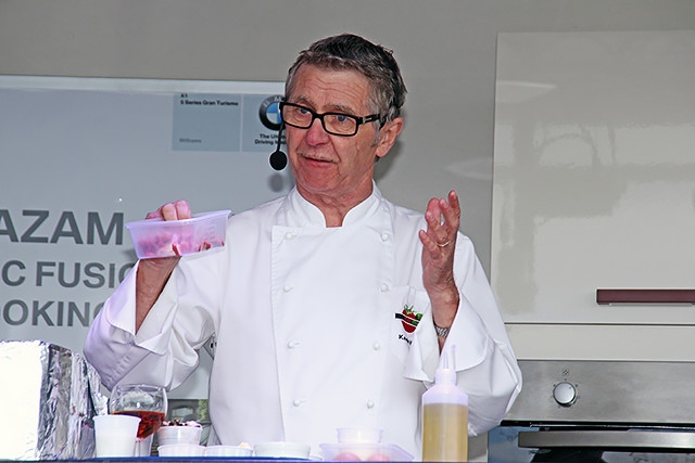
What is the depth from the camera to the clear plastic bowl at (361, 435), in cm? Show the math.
Edge pixels: (336, 435), (381, 436)
Real size parallel to the image plane ~ 6.2 cm
Size in the image = sqrt((381 - 336)**2 + (436 - 435)**2) = 45 px
Focal length ~ 3130 px
Distance = focal length * real size / size in the image = 3130 * 6.2 / 45 = 431.2 cm
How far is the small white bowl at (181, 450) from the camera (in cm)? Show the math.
Edge pixels: (157, 450), (204, 450)
Real size parallel to the image plane ~ 6.7 cm
Size in the image = 204 - 157 = 47 px
Distance = focal length * real size / size in the image = 3130 * 6.7 / 47 = 446.2 cm
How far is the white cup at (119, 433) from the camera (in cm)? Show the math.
Edge pixels: (93, 421), (140, 421)
Real size parallel to the image plane ~ 6.6 cm
Size in the image = 140 - 93 = 47 px
Distance = focal length * real size / size in the image = 3130 * 6.6 / 47 = 439.5 cm
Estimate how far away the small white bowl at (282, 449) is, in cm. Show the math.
Edge pixels: (253, 448), (310, 451)
Real size parallel to the image plane ~ 8.0 cm
Size in the image = sqrt((310 - 253)**2 + (451 - 448)**2) = 57 px
Distance = focal length * real size / size in the image = 3130 * 8.0 / 57 = 439.3 cm
